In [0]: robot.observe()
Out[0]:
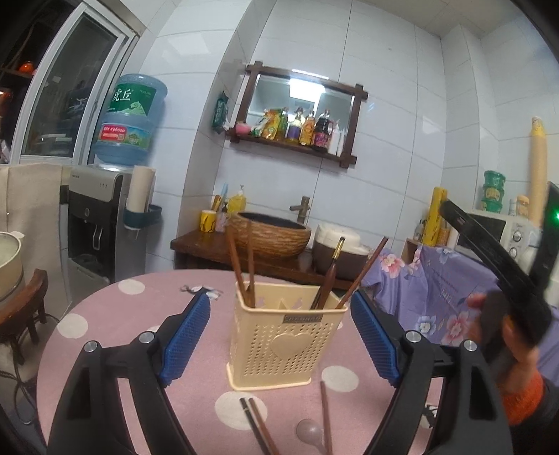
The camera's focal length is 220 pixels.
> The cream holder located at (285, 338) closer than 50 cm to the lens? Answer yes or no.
yes
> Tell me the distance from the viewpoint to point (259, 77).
The camera is 116.8 cm from point (259, 77).
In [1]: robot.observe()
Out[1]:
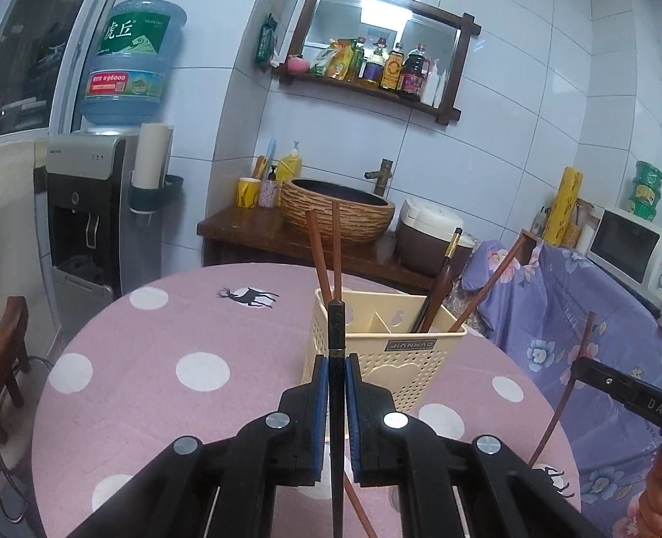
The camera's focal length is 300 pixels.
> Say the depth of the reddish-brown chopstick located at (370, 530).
About 19.2 cm from the camera.
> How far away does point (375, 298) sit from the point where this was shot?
Somewhere near 30.2 cm.
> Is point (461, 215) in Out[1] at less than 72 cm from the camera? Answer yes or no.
no
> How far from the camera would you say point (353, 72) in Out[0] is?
Depth: 113.9 cm.
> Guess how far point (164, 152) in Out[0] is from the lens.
Around 85.4 cm.
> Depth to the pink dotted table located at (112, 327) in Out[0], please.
Estimated at 27.7 cm.
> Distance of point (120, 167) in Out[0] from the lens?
I'd estimate 67.5 cm.
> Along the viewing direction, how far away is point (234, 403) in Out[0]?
I'd estimate 22.3 cm.
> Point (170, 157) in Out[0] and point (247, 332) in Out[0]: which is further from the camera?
That's point (170, 157) in Out[0].
